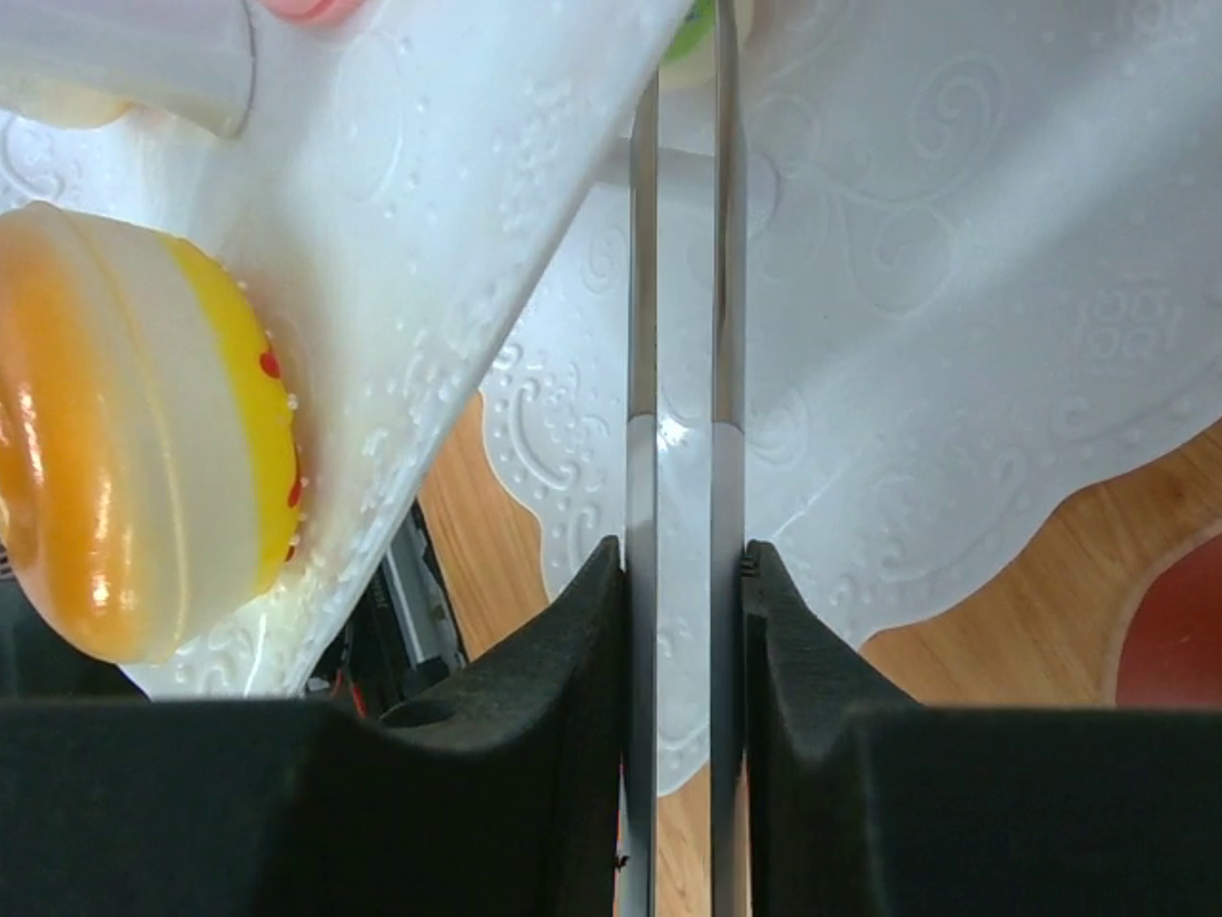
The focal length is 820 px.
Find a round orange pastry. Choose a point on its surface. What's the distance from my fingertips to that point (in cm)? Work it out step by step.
Where the fingertips would meet: at (694, 562), depth ≈ 14.9 cm
Round orange pastry: at (125, 402), depth ≈ 10.4 cm
Ahead = object depth - fingertip depth = 10.4 - 14.9 = -4.5 cm
Right of the fingertips ≈ -7.1 cm
Down from the fingertips ≈ -2.6 cm
Total distance = √(ahead² + right² + down²) = √((-4.5)² + (-7.1)² + (-2.6)²) = 8.8 cm
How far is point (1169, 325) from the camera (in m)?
0.146
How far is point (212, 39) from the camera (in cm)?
12.3
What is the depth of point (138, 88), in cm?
12.4
